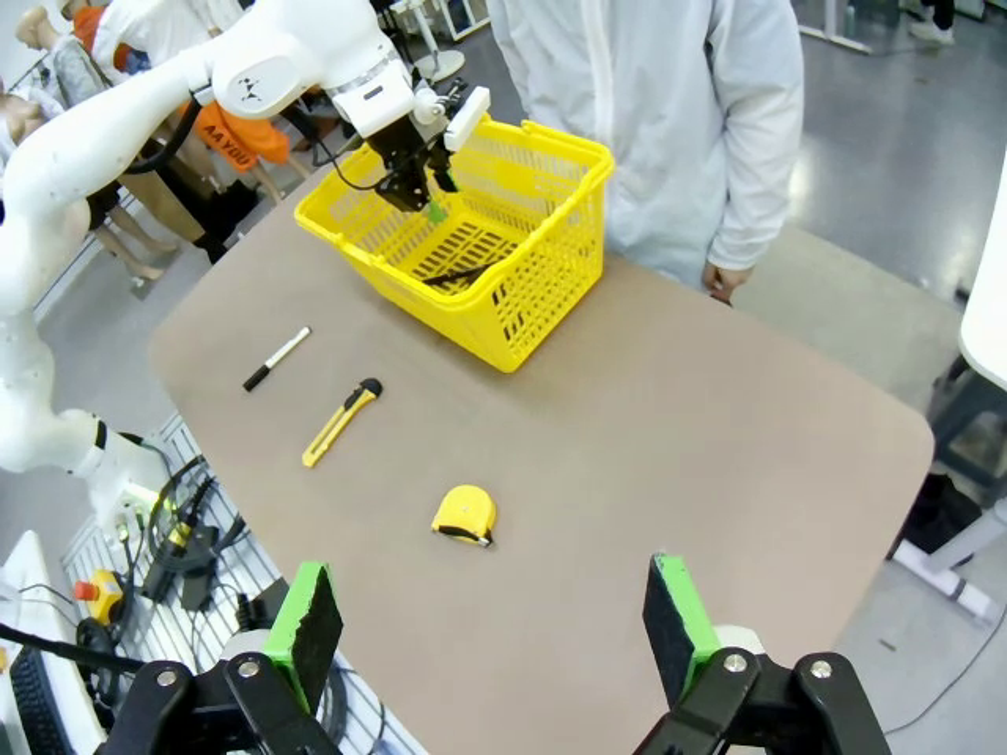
### Determine whether the tape measure is narrower than 99 millimetres. Answer yes or no.
Yes

### what depth is the tape measure at
I need it in mm.
587 millimetres

